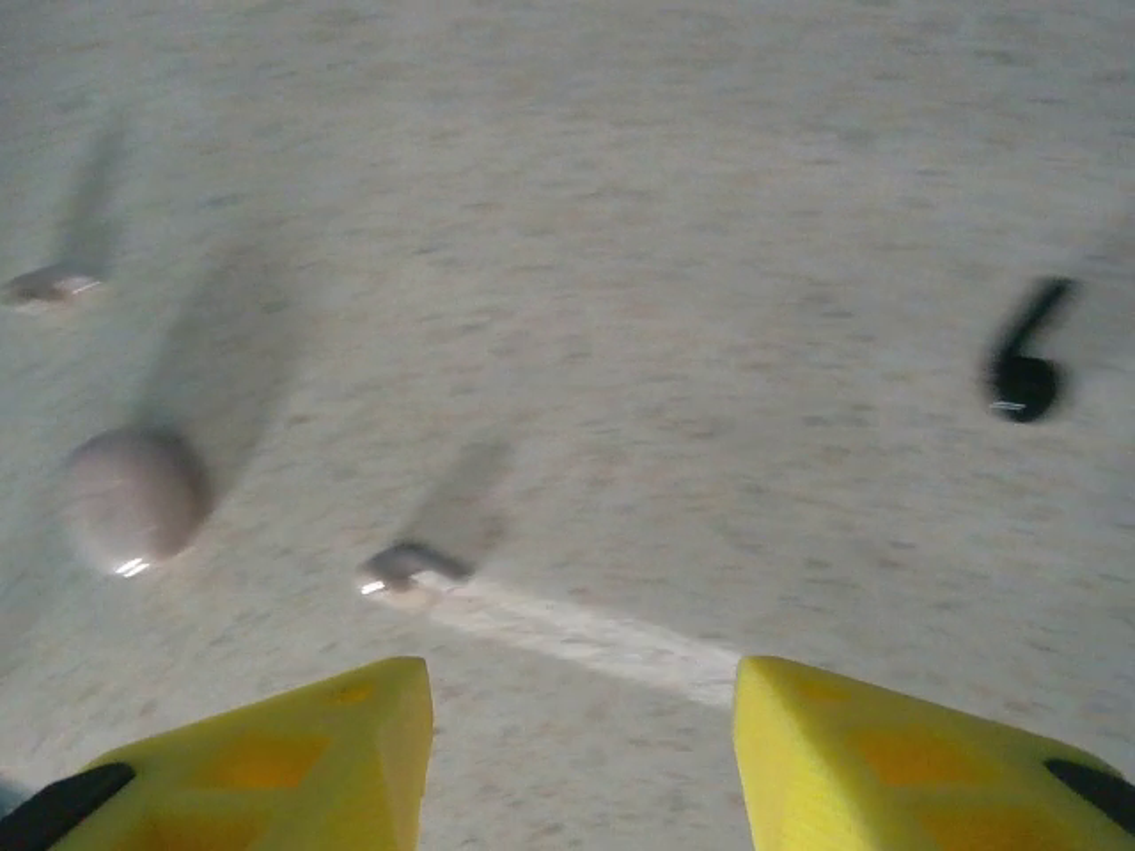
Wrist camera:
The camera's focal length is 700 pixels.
What gripper opening do I need for the round whitish case? Answer: approximately 5.1 centimeters
Distance, the round whitish case at x=133, y=497 to the whitish earbud at x=405, y=571? Answer: approximately 9.5 centimeters
Which is the closer of the two, the black curved earbud at x=1025, y=364 or the whitish earbud at x=405, y=571? Answer: the black curved earbud
